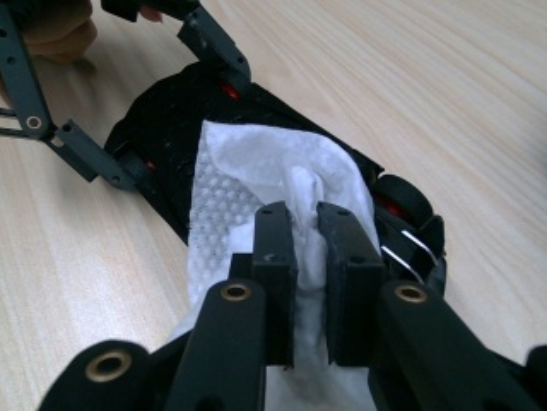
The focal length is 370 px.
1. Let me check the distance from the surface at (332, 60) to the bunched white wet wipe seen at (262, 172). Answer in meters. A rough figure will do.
0.14 m.
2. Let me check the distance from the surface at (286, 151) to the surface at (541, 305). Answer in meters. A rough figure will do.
0.11 m.
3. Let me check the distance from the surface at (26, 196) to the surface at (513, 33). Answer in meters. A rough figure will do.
0.30 m.
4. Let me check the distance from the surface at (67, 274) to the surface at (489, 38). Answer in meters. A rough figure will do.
0.27 m.
